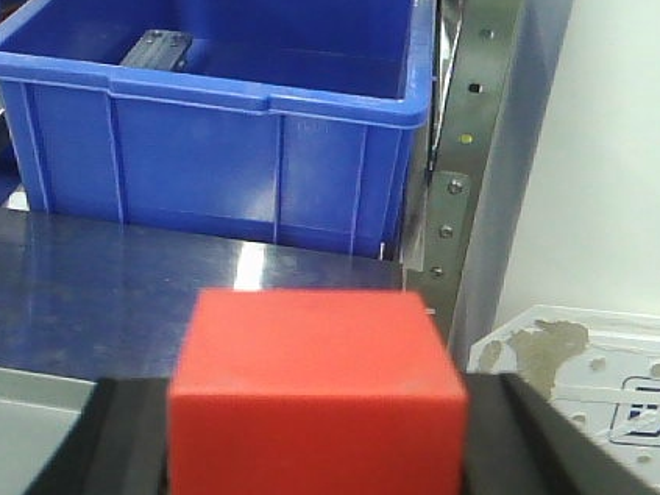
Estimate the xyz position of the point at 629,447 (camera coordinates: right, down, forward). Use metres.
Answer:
(0.364, 0.243, 0.966)

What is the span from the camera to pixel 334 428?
3.29 inches

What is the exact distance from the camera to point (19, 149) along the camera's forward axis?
0.635m

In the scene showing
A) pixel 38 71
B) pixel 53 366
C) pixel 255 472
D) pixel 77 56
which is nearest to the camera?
pixel 255 472

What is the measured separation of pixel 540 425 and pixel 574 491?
14 millimetres

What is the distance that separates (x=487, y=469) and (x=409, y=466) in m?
0.010

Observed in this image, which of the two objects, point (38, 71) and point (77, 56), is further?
point (77, 56)

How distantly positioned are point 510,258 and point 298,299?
2.599 ft

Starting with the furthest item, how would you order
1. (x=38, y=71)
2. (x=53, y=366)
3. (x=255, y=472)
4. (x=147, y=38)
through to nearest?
(x=147, y=38)
(x=38, y=71)
(x=53, y=366)
(x=255, y=472)

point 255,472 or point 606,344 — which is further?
point 606,344

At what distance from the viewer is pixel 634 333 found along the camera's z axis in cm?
89.5

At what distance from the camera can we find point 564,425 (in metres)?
0.097

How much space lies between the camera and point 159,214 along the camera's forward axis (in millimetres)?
658

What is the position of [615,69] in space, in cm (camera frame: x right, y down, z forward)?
(27.9, -17.5, 76.2)

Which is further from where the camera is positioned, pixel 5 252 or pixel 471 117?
pixel 471 117

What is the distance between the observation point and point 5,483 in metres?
0.409

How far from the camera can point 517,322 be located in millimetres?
892

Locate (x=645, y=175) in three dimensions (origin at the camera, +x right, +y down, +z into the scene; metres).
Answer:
(0.325, -0.075, 0.809)

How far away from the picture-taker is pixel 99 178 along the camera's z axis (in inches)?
25.33

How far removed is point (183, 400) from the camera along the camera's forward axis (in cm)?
8.1

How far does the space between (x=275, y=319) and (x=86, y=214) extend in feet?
1.995

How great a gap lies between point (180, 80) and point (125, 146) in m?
0.087
